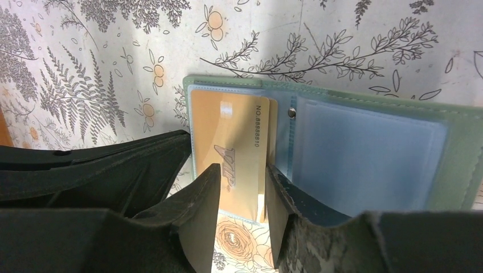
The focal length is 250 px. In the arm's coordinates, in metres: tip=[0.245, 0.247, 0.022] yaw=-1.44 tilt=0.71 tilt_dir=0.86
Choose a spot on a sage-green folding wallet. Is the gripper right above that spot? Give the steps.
Sage-green folding wallet: at (377, 153)
Where the gripper would land: (247, 165)
Gap right in the picture: about 0.069 m
Gap up in the picture: about 0.021 m
Picture right, in the arm's axes = (cos(yaw), sin(yaw)) = (cos(-1.44), sin(-1.44)) = (0.130, -0.991)
Picture up, in the arm's axes = (-sin(yaw), cos(yaw)) = (0.991, 0.130)
Move = gap right * picture right + gap up * picture up = 0.069 * (0.130, -0.991) + 0.021 * (0.991, 0.130) = (0.030, -0.066) m
Target = tip + move = (0.245, 0.247) + (0.030, -0.066) = (0.275, 0.181) m
Distance to move = sqrt(0.030^2 + (-0.066)^2) = 0.072 m
Lined up (within 0.02 m)? 0.072 >= 0.02, so no
